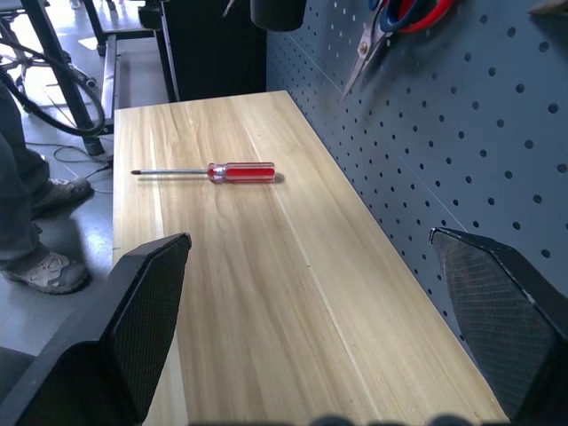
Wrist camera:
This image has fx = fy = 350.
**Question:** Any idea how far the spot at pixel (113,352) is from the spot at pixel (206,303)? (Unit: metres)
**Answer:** roughly 0.274 m

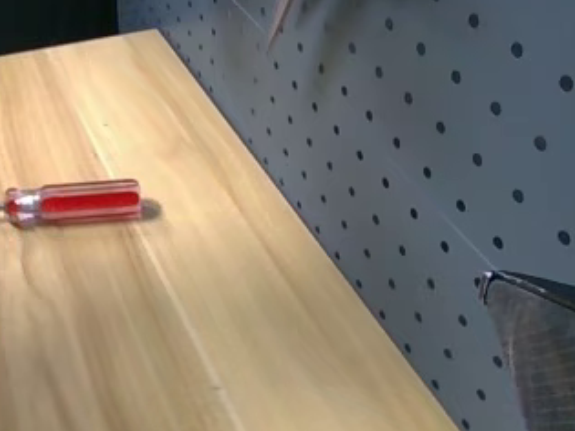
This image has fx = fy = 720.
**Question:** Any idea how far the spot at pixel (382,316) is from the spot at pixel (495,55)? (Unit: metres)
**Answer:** roughly 0.167 m

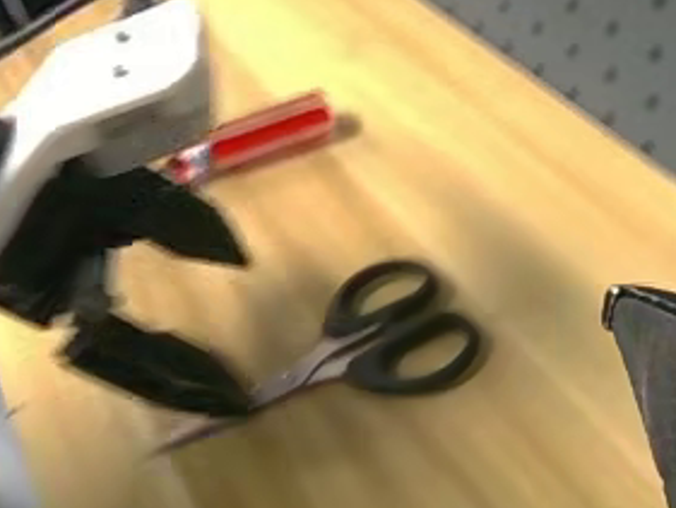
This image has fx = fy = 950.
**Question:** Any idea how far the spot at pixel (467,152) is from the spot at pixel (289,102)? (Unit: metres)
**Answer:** roughly 0.093 m

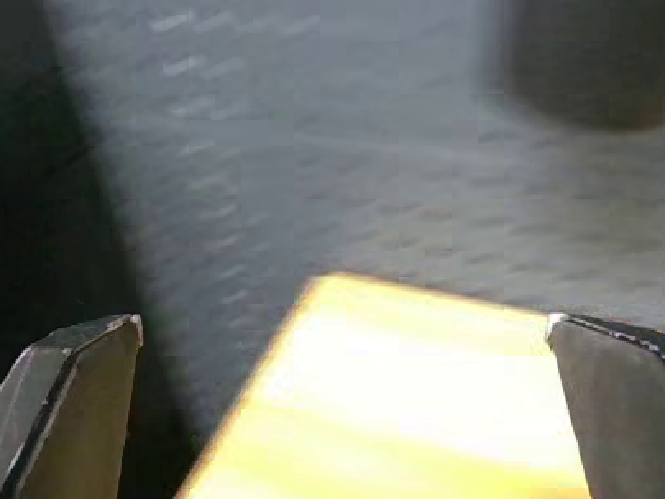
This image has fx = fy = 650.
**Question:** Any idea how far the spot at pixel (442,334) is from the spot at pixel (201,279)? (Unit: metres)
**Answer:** roughly 0.220 m

